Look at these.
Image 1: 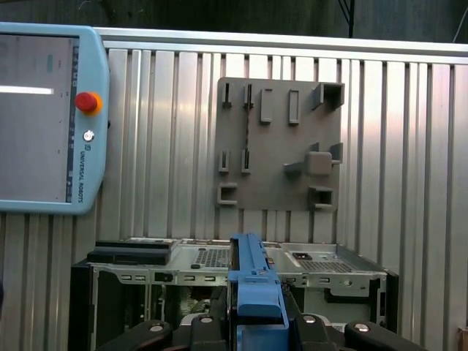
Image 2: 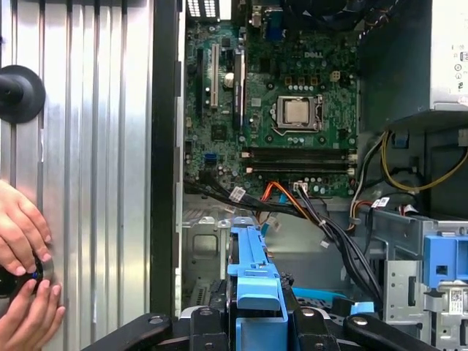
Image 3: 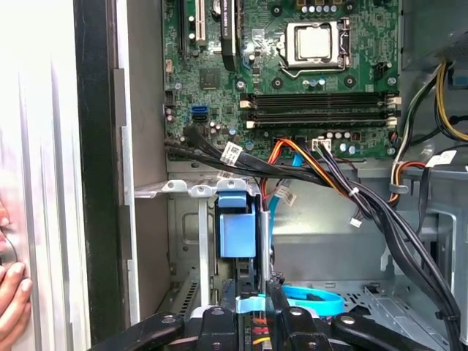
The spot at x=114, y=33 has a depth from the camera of 6.2 inches.
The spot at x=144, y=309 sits 9.1 inches from the camera.
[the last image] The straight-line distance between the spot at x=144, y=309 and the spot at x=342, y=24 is 12.8 inches.
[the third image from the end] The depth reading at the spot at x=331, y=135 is 19.0 inches.
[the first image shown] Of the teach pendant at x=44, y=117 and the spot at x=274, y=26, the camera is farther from the spot at x=274, y=26.
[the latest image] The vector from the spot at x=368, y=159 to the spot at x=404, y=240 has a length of 4.3 inches.
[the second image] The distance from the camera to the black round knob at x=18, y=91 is 15.8 inches.
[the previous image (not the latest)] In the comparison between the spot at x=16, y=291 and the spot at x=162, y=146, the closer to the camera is the spot at x=162, y=146.
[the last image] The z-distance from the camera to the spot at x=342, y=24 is 11.6 inches.
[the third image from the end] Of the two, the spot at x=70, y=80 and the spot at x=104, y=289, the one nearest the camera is the spot at x=104, y=289.
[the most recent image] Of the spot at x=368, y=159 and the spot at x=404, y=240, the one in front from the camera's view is the spot at x=404, y=240.
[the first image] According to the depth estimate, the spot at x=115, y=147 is 19.0 inches from the camera.
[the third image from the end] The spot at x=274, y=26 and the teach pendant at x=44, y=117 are 46.2 inches apart.
